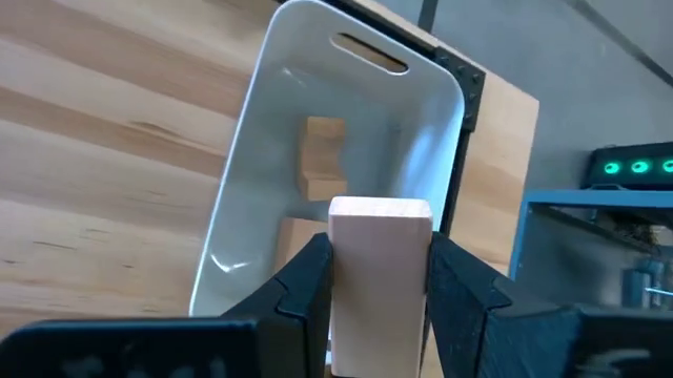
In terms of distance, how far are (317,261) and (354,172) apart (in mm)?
209

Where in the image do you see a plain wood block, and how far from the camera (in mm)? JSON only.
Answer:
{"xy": [380, 275], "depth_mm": 103}

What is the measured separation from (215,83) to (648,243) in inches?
96.71

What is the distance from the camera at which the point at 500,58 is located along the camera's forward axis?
64.23 inches

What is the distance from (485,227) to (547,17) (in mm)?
1958

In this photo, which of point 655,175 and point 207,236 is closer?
point 207,236

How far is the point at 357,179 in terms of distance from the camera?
291 mm

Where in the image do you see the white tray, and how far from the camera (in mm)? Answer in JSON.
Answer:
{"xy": [352, 95], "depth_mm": 285}

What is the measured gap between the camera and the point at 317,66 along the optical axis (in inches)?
10.22

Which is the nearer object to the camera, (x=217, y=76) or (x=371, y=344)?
(x=371, y=344)

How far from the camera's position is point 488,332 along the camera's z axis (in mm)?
63

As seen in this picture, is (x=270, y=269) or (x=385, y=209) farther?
(x=270, y=269)

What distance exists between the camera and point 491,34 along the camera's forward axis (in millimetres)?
1606

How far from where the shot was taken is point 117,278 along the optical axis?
219 millimetres

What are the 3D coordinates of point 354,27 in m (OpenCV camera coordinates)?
(0.007, -0.099, 0.207)

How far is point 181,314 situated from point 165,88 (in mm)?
156

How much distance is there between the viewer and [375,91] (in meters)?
0.278

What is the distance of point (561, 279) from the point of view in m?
1.573

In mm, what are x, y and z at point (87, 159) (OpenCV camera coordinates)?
(-160, -19, 212)
